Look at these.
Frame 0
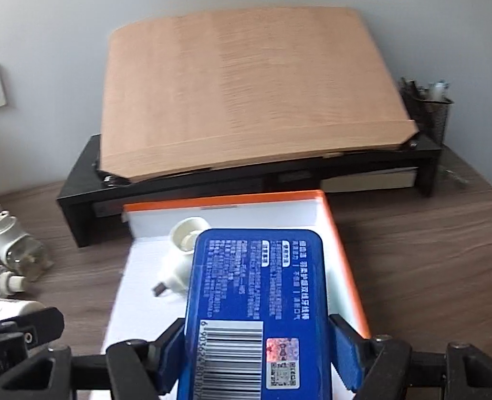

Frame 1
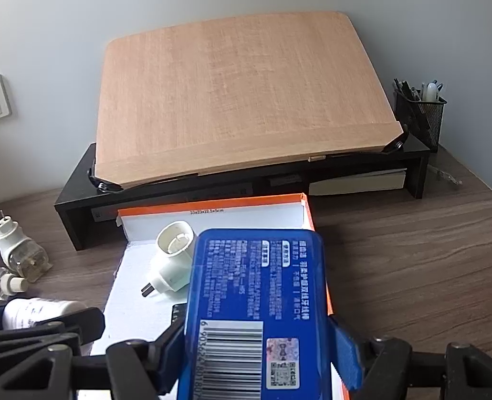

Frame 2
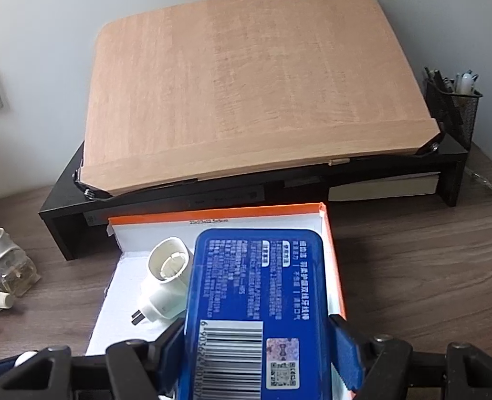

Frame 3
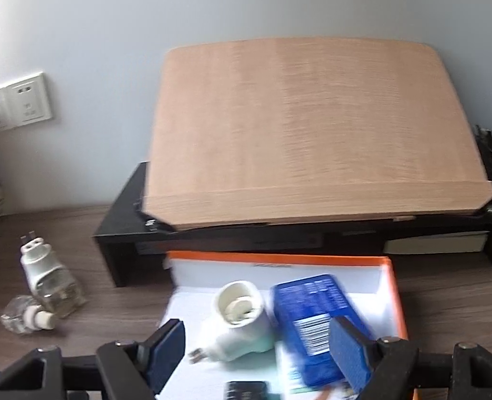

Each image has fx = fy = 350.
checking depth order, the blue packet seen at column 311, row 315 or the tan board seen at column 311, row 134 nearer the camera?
That's the blue packet.
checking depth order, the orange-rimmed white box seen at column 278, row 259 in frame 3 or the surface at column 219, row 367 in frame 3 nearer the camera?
I'd say the surface at column 219, row 367 in frame 3.
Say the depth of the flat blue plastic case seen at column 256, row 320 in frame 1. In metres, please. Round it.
Its depth is about 0.12 meters.
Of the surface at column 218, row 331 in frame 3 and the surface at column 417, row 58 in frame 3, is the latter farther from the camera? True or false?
True.
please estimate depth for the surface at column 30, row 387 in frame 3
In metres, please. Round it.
Roughly 0.07 meters.
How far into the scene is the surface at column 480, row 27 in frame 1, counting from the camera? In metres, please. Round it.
That's 0.54 meters.
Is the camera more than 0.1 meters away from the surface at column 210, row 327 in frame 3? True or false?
True.
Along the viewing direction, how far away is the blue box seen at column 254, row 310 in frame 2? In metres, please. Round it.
Depth: 0.12 meters.
